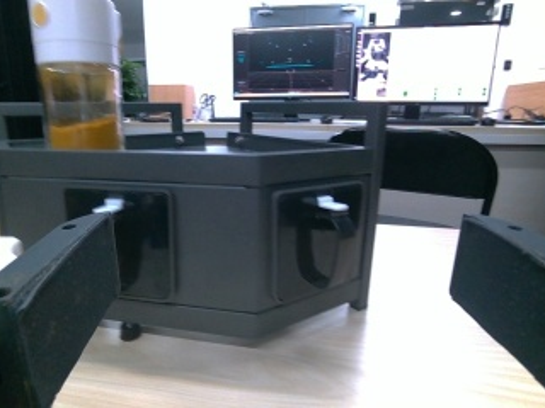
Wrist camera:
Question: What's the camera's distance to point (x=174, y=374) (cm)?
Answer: 19.1 centimeters

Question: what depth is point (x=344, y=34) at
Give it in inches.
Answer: 72.2 inches

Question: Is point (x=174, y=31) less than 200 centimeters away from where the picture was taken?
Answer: no

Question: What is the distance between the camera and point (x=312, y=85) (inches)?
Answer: 75.2 inches

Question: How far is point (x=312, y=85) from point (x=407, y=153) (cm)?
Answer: 107.8 centimeters

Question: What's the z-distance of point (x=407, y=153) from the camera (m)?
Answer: 0.954 meters

